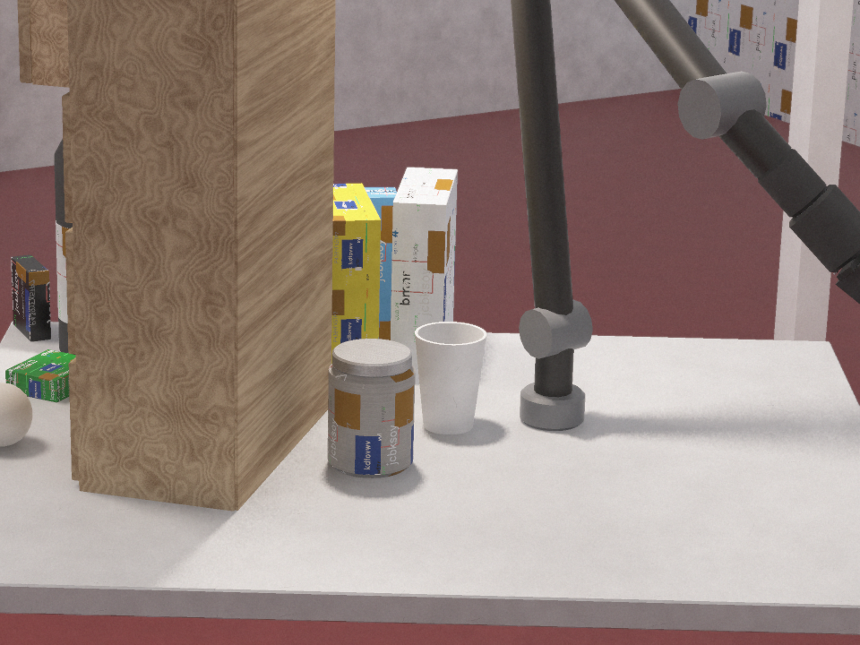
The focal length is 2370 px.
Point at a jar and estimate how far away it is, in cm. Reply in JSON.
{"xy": [371, 408], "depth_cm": 238.0}
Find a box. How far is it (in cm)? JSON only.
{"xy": [423, 253], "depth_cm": 262.6}
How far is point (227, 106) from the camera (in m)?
2.19
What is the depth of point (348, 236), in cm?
257.0
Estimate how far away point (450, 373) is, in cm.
250.1
